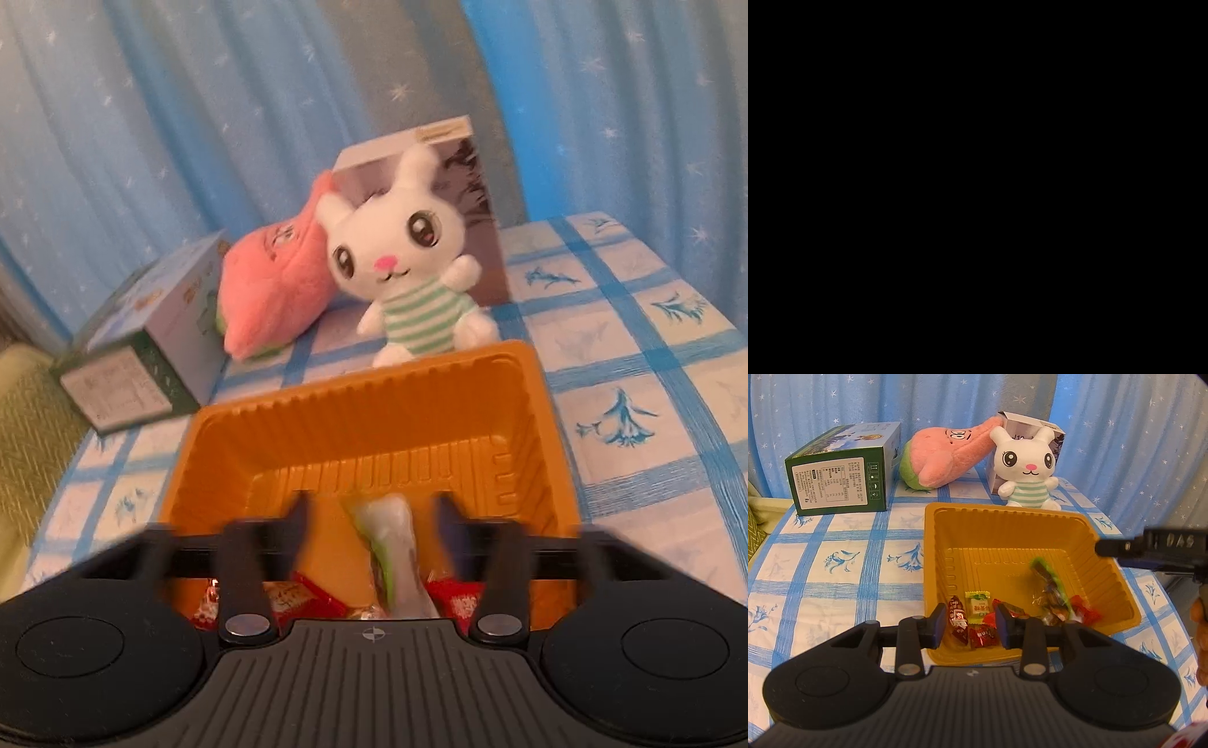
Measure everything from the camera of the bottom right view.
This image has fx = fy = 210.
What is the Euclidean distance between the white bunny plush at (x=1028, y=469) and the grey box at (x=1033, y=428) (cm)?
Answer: Approx. 10.5 cm.
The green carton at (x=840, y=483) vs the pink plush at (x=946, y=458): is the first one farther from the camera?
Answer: No.
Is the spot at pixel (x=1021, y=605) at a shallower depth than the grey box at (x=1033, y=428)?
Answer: Yes.
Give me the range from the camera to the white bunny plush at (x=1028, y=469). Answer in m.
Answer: Approx. 0.356 m.
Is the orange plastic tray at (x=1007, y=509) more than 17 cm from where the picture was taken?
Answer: Yes.
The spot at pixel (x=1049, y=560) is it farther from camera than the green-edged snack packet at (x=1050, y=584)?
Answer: Yes.
